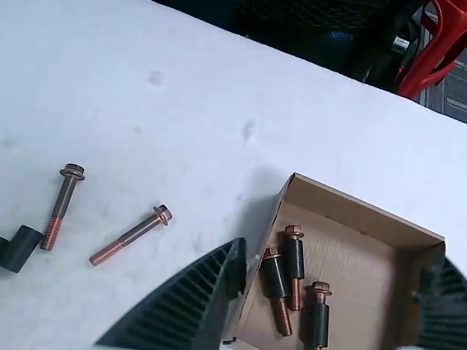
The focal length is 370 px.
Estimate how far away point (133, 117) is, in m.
0.364
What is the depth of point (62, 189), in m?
0.313
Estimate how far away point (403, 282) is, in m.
0.364
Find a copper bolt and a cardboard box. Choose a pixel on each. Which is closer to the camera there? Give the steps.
Copper bolt: at (72, 173), depth: about 31.5 cm
Cardboard box: at (363, 249), depth: about 36.7 cm
Depths: 31.5 < 36.7
Answer: copper bolt
